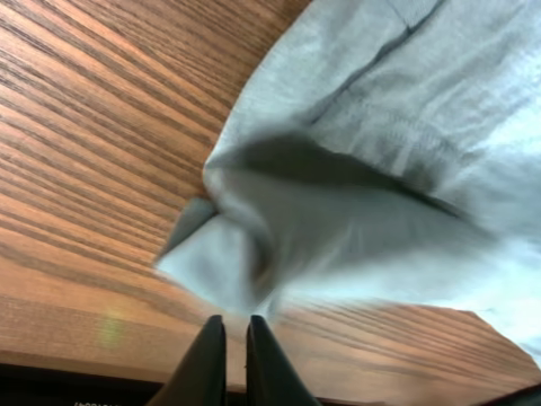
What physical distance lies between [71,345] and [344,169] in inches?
7.80

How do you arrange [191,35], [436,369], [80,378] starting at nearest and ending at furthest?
[191,35] → [80,378] → [436,369]

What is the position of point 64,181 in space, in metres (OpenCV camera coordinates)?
(-0.078, -0.008, 0.133)

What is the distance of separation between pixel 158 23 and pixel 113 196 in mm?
71

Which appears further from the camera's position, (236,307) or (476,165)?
(236,307)

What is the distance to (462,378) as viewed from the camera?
1.306 ft

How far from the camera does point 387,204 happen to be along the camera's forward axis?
169 millimetres

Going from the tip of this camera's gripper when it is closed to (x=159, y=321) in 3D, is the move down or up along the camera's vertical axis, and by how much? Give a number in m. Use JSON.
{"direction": "down", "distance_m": 0.038}

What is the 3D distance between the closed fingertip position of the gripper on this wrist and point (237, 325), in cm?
14.5

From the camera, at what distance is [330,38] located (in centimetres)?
11.2

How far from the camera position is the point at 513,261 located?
220 mm

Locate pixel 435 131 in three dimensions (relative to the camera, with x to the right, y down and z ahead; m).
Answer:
(0.063, -0.028, 0.146)

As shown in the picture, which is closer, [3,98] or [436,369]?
[3,98]

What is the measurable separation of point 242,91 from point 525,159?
0.422 feet

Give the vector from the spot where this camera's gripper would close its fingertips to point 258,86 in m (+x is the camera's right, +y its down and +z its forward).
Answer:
(0.005, -0.072, 0.024)

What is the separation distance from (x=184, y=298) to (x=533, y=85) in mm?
184

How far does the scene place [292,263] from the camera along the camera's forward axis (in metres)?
0.176

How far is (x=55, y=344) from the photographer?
21.6cm

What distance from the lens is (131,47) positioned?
104 mm

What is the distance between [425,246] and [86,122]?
0.162 metres

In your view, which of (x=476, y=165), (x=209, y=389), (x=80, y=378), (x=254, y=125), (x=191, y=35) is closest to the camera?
(x=209, y=389)

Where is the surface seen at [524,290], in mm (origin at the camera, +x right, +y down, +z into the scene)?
(163, 56, 248)

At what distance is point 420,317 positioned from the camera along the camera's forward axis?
0.272 metres

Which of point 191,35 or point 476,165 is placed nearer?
point 191,35

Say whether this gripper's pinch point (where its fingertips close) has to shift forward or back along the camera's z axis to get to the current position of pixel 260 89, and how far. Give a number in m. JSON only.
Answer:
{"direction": "forward", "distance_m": 0.025}

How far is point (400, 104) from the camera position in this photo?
0.443ft

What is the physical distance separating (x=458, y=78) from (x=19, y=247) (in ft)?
0.618
